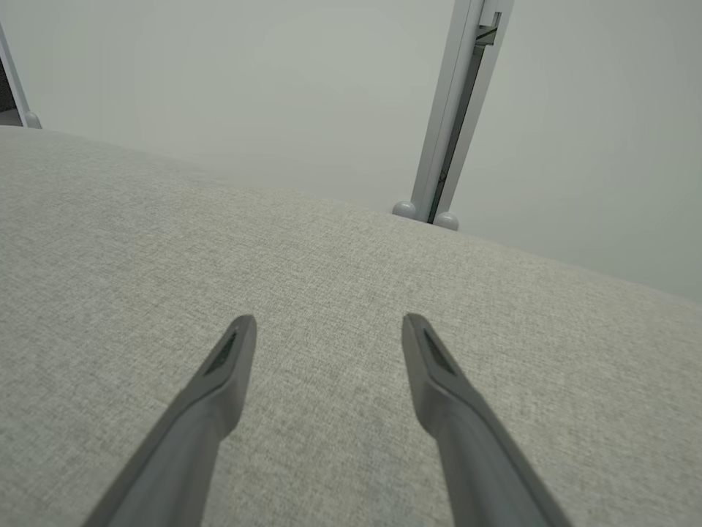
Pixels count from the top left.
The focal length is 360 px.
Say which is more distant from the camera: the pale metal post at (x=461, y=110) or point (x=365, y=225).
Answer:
The pale metal post at (x=461, y=110)
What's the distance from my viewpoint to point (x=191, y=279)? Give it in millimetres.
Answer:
168 millimetres
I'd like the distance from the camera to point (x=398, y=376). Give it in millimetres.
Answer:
138 millimetres
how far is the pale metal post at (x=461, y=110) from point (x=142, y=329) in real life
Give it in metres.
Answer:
0.536 metres
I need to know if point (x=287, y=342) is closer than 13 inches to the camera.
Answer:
Yes
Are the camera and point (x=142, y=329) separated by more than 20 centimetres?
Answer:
No
